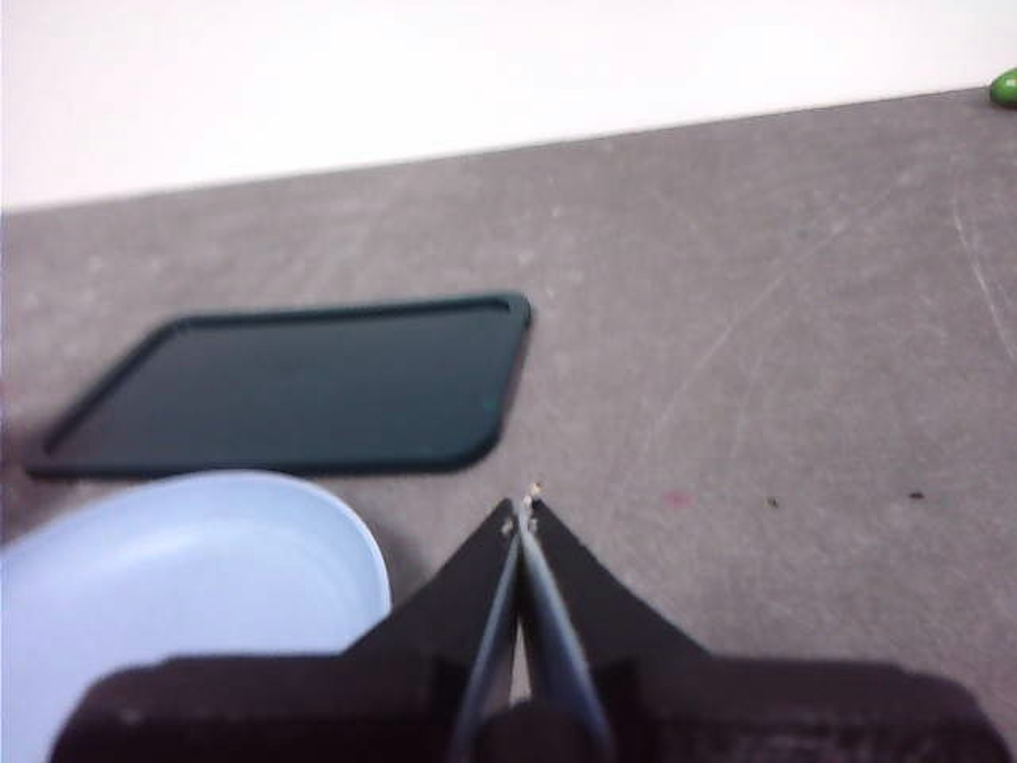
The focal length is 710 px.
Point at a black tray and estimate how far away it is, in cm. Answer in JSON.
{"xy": [378, 388], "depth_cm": 39.4}
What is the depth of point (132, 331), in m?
0.525
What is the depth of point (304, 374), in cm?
41.9
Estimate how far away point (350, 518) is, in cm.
28.6
